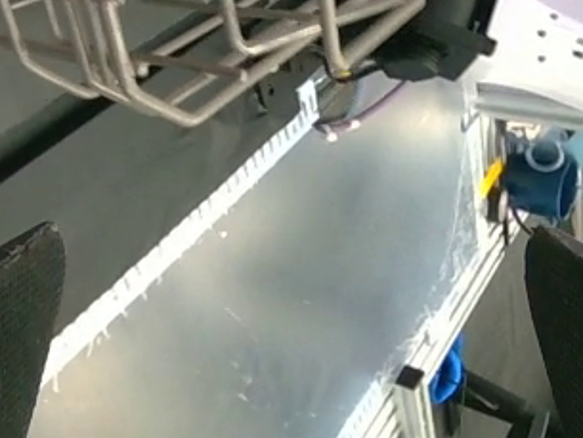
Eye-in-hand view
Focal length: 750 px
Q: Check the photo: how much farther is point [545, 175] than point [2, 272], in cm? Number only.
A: 90.3
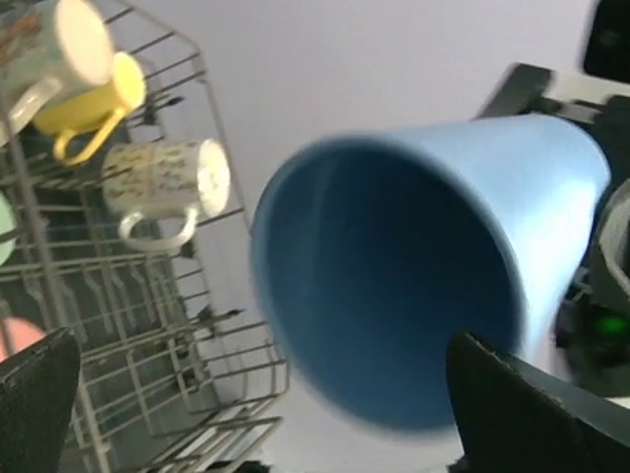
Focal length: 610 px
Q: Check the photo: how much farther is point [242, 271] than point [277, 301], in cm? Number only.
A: 73.5
